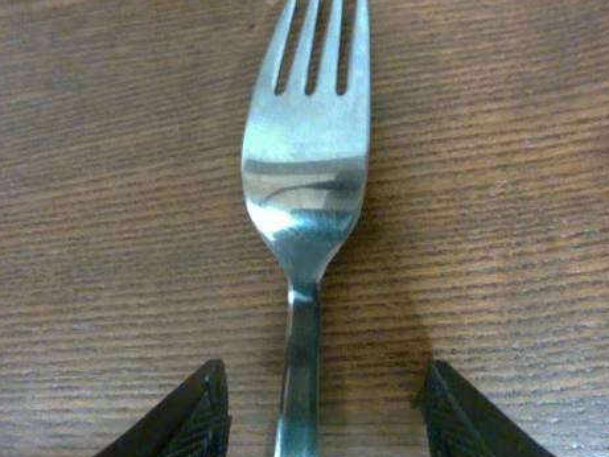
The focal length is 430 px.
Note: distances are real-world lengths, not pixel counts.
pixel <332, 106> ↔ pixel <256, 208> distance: 2.9 centimetres
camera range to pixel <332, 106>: 9.9 centimetres
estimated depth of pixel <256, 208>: 9.6 centimetres
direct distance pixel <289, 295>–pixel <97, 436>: 6.5 centimetres
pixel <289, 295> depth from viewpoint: 10.3 centimetres
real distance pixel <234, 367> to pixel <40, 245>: 6.3 centimetres
